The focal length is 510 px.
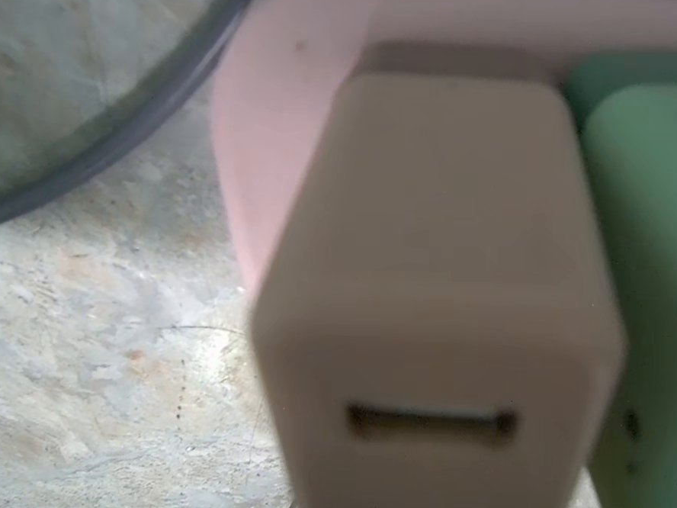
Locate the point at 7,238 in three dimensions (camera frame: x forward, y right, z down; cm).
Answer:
(13.5, -7.3, -0.3)

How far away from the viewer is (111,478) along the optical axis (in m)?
0.20

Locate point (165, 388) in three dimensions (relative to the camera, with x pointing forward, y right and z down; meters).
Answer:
(0.166, -0.049, 0.037)

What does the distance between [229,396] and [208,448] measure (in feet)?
0.10

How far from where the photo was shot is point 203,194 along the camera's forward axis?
0.398 ft

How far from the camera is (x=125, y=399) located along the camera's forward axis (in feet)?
0.56

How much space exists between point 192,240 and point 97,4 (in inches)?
1.91

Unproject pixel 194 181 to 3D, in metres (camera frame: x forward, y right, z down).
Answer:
(0.119, -0.029, -0.015)

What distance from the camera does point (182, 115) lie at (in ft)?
0.36

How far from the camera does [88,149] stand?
117 millimetres

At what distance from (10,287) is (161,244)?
0.137 ft

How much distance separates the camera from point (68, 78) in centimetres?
10.9

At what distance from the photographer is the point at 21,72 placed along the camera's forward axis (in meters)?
0.11

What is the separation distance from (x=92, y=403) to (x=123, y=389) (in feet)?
0.04

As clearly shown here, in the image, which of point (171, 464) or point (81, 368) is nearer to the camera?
point (81, 368)

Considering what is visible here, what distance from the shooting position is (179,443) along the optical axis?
18.4cm

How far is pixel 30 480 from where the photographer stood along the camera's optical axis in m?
0.20

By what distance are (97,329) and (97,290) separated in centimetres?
1.4

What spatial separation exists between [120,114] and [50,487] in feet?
0.50
